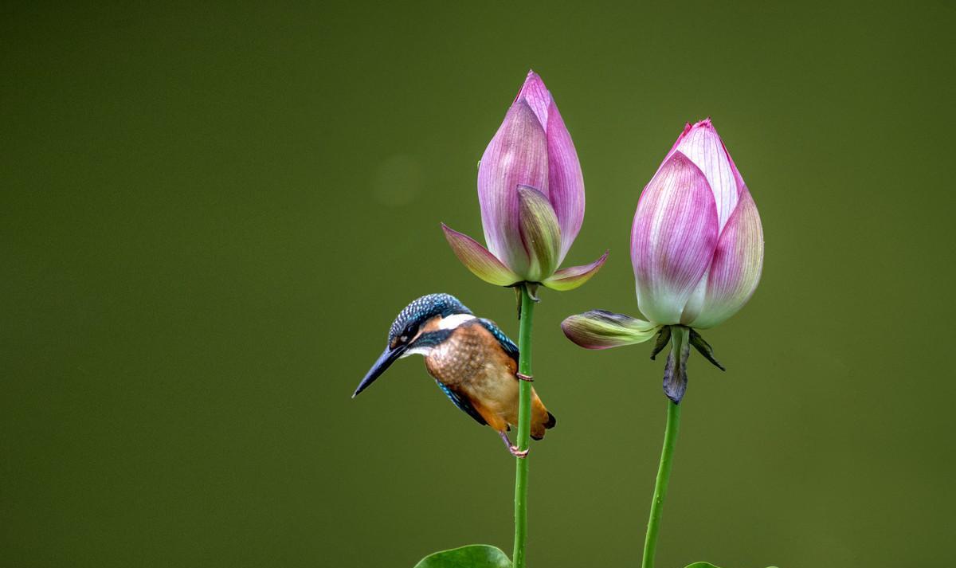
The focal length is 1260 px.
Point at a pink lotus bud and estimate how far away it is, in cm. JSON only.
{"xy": [529, 198], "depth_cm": 56.1}
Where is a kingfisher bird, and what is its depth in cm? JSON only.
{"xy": [463, 362], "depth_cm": 64.1}
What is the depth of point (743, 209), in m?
0.56
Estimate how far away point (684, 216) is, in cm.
55.6
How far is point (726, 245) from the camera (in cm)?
56.2
